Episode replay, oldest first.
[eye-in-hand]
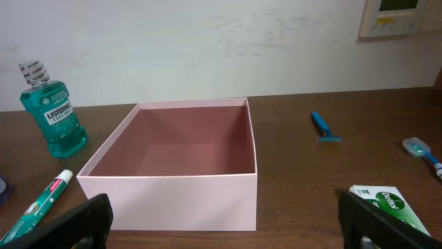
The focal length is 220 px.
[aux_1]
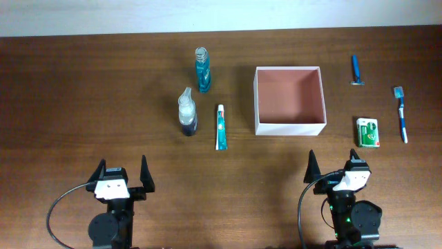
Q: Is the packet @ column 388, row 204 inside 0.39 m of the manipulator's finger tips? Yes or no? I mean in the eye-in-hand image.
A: yes
